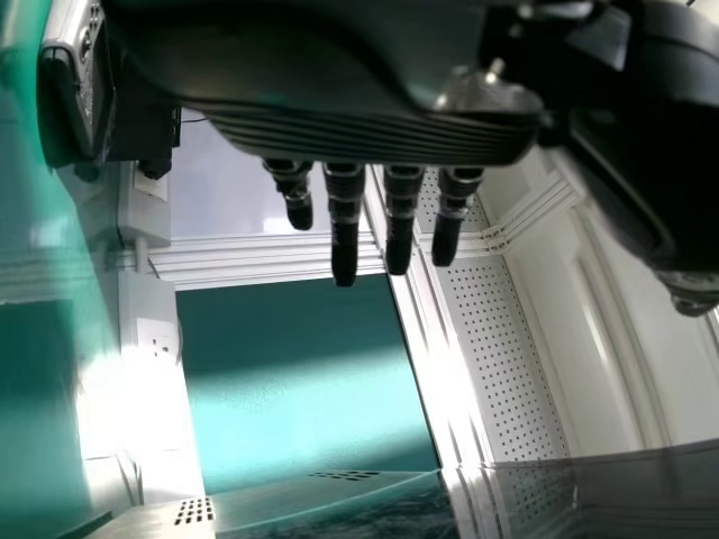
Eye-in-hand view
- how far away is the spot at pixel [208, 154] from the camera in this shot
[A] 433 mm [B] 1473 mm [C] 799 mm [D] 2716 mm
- C
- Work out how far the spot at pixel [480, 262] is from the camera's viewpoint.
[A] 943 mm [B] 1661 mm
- A
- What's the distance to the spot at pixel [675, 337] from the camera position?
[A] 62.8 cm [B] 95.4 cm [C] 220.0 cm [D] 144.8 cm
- A
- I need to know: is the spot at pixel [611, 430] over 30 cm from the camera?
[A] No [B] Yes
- B
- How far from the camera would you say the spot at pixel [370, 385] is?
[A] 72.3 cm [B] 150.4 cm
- A
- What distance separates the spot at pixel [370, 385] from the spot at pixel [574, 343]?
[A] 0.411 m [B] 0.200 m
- A
